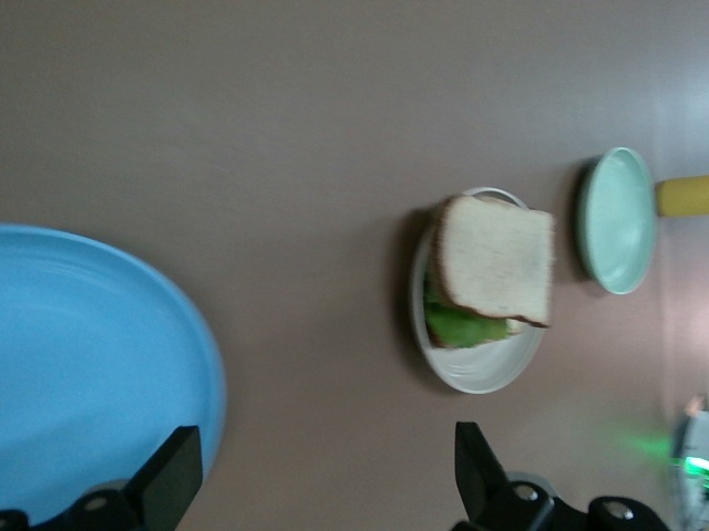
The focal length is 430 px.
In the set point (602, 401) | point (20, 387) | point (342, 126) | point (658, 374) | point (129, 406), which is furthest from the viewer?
point (658, 374)

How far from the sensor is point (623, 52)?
0.61 meters

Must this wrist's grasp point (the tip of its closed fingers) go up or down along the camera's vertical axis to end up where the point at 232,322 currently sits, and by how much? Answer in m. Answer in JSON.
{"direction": "up", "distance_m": 0.027}

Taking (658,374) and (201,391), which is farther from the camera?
(658,374)

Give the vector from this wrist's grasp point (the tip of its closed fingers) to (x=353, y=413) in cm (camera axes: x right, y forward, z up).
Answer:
(0.7, 18.9, -5.6)

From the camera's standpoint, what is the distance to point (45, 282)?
220mm

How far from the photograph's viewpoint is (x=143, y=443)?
250mm

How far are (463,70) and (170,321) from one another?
1.159 feet

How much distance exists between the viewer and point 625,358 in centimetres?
65.3

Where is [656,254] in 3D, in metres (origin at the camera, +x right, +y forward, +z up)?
(0.497, 0.709, 0.026)

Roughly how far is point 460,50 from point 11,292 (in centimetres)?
40.7

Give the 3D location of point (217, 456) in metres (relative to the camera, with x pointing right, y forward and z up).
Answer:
(-0.095, 0.287, -0.125)

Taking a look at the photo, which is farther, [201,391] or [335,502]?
[335,502]

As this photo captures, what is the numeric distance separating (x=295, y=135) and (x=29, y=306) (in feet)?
0.64

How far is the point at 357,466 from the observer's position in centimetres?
35.7

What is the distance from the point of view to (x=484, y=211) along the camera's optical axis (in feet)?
1.20

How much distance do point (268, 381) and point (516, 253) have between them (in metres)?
0.24

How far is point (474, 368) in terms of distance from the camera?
42.5 cm

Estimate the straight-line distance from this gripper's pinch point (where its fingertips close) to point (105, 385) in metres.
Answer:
0.15

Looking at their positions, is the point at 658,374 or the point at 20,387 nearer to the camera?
the point at 20,387

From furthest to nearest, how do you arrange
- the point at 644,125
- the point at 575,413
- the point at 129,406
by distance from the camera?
the point at 644,125
the point at 575,413
the point at 129,406

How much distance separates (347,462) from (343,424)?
0.110 feet

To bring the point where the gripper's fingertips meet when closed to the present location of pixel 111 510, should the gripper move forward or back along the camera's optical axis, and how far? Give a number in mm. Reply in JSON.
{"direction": "back", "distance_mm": 64}

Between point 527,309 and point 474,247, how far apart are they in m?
0.08

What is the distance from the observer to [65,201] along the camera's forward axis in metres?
0.23

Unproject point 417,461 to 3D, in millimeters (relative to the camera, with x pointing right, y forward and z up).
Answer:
(55, 398, -178)

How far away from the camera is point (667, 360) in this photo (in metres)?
0.76
